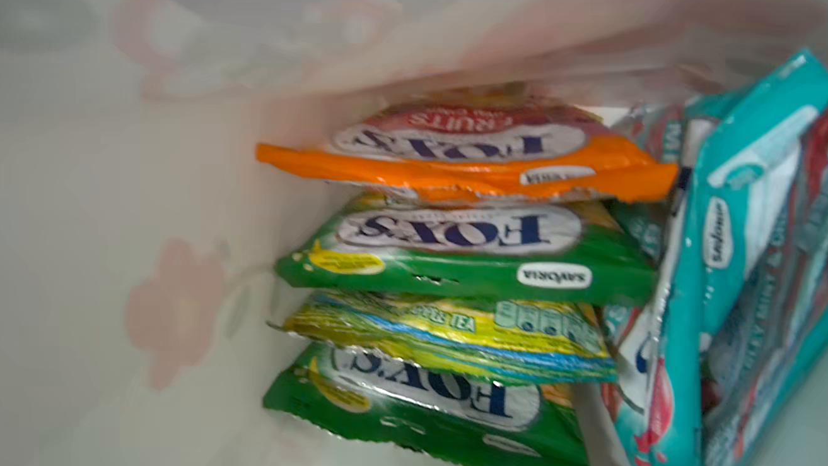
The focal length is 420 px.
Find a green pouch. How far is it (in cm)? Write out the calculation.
Position in the image: (505, 431)
Edge pixels: (289, 367), (584, 447)
Size in pixels = √((584 − 289)² + (447 − 367)²) = 306 px
True size ≈ 12.9 cm
Distance = focal length × true size / size in pixels = 420 × 12.9 / 306 = 17.7 cm
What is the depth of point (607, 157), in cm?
14.2
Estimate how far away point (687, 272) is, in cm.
13.8
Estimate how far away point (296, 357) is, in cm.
19.8
